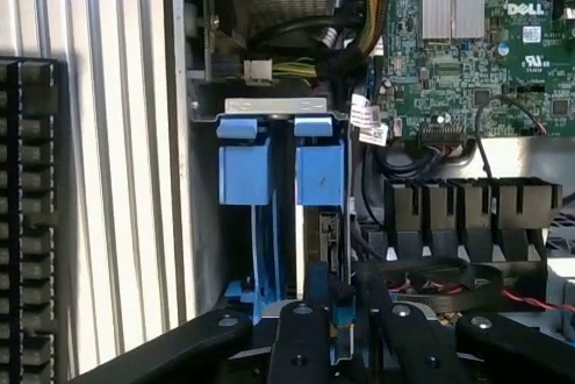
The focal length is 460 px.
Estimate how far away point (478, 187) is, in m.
0.267
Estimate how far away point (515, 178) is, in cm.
28.9
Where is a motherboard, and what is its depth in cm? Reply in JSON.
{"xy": [493, 14], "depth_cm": 33.0}
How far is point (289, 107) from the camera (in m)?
0.200
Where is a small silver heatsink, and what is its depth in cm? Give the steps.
Pixel: (452, 7)
Edges: (421, 7), (484, 7)
Size in pixels = 484 - 421 = 63 px
Real size ~ 4.5 cm
Distance = focal length * real size / size in pixels = 460 * 4.5 / 63 = 32.9 cm
